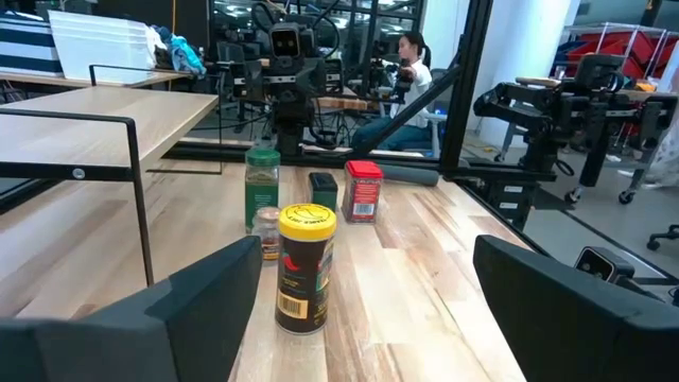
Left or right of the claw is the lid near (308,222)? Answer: left
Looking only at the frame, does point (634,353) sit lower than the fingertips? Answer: yes
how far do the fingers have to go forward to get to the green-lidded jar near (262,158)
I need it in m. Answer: 0.324
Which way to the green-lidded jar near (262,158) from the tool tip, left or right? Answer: left
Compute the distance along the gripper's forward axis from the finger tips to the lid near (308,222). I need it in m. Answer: 0.157
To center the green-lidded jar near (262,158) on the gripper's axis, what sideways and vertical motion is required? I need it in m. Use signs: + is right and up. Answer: (-0.111, -0.050)
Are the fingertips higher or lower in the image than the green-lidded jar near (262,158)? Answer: lower
